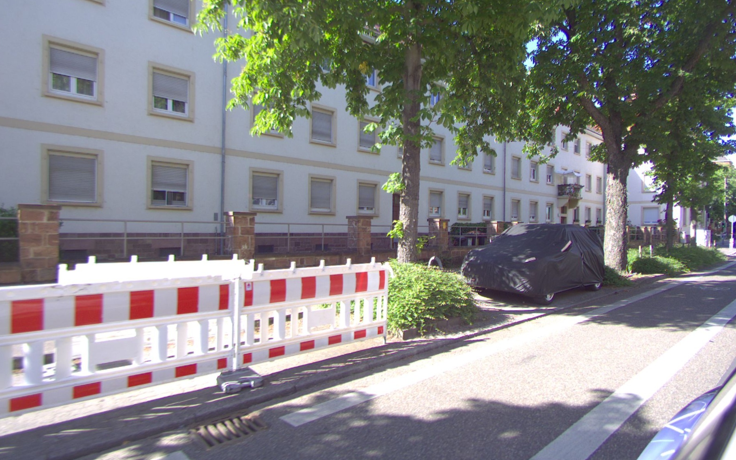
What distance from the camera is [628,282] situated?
1136 cm

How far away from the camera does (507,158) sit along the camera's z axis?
27.9 m

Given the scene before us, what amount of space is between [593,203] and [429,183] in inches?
936

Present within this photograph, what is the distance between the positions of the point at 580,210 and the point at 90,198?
121ft

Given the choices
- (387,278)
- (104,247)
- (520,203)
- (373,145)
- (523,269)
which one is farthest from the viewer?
(520,203)

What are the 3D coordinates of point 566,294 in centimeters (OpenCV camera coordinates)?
(457, 143, 947)

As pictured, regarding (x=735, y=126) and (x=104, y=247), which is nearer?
(x=104, y=247)

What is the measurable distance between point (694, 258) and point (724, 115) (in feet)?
20.6

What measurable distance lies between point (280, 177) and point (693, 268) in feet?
53.0

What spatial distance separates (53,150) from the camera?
37.6 ft

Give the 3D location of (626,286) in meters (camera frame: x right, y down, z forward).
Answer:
(6.85, 1.43, 10.93)

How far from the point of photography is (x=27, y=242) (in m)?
6.43

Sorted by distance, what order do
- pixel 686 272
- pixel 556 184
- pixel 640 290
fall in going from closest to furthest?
pixel 640 290 < pixel 686 272 < pixel 556 184

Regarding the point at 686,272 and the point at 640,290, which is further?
the point at 686,272

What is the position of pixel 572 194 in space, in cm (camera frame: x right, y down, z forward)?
(1642, -274, 3297)

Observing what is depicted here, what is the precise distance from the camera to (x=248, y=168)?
603 inches

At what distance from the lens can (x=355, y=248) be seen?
11296 millimetres

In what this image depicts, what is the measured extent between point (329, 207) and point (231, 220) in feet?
30.8

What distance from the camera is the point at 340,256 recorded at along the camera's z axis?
35.4 feet

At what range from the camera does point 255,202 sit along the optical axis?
15770 millimetres

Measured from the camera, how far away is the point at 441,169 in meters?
23.2

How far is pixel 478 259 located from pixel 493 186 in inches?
761
